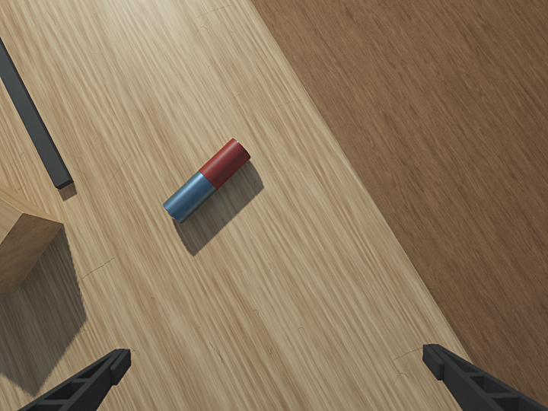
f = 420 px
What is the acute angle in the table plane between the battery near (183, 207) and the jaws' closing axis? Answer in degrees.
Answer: 44
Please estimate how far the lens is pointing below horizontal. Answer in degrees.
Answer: 79
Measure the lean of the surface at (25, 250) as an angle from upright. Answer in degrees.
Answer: 0
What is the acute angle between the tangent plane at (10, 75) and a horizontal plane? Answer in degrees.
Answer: 0
